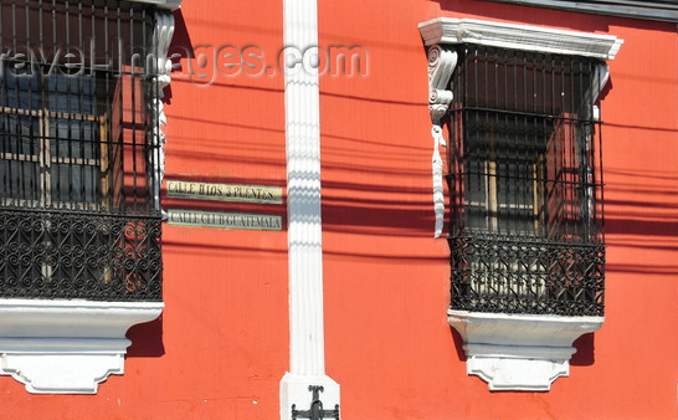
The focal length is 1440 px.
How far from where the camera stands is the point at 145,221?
968cm

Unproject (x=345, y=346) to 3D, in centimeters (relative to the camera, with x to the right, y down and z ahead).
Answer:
(5, 100, 1061)

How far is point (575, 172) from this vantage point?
38.1ft

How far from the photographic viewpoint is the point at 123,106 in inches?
390

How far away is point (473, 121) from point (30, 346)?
3958 millimetres

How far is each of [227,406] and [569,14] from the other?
439 centimetres

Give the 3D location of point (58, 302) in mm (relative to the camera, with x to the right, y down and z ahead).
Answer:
(-1795, 593, 9215)

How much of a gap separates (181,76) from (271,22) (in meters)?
0.84

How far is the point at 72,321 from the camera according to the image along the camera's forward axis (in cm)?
935

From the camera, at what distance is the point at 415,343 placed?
10.9 metres

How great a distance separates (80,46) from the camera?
9.69 meters

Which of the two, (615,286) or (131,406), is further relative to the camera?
(615,286)

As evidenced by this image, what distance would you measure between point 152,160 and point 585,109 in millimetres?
3802

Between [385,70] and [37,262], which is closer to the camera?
[37,262]

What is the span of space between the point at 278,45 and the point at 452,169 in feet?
5.61

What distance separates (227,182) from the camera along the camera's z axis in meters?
10.2

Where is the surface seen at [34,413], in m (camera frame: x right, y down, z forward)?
(-1.98, 1.32, 9.32)

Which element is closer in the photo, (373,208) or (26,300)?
(26,300)

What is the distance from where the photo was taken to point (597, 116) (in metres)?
11.8

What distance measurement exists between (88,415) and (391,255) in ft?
8.75

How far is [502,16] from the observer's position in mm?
11572
